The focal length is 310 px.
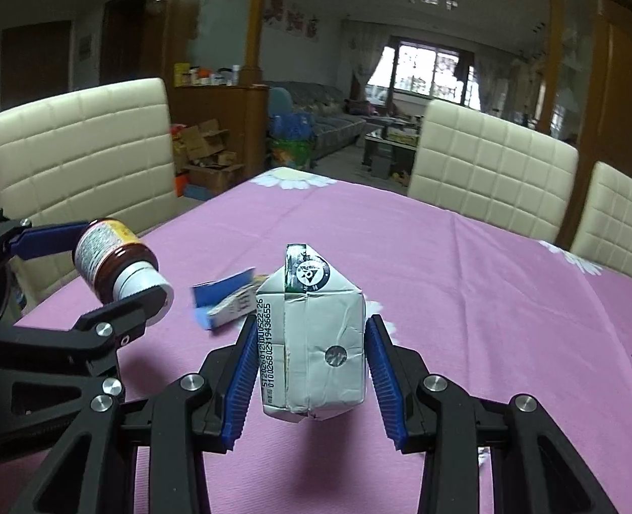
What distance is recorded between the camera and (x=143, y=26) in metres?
1.857

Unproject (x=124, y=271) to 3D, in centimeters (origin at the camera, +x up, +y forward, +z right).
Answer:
(-0.8, 14.2, -10.1)

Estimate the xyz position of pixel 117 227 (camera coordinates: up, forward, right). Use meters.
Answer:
(0.017, 0.157, -0.117)

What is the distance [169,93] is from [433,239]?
2655mm

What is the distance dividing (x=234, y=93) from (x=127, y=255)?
2.313 metres

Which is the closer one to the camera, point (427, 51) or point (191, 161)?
point (191, 161)

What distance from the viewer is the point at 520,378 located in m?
0.224

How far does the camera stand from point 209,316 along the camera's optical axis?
0.761 feet

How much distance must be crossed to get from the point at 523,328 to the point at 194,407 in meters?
0.337

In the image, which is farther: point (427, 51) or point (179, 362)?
point (427, 51)

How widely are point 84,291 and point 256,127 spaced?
219.5cm

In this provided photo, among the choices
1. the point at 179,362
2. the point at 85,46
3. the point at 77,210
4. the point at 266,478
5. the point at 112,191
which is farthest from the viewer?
the point at 85,46

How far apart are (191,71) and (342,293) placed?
2840mm

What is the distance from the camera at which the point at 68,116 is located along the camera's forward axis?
1.208ft

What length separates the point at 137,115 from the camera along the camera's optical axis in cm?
49.2

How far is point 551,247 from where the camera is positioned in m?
0.463

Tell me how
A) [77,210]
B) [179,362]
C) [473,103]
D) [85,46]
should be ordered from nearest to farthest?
1. [179,362]
2. [77,210]
3. [85,46]
4. [473,103]

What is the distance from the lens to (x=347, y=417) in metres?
0.193

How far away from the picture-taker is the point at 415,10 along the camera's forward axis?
3441 mm

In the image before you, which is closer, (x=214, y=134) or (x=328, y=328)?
(x=328, y=328)

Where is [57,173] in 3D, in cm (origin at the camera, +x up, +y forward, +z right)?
(13.8, 37.7, -43.6)

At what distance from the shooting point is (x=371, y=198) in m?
0.534

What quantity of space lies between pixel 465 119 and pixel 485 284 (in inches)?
17.63
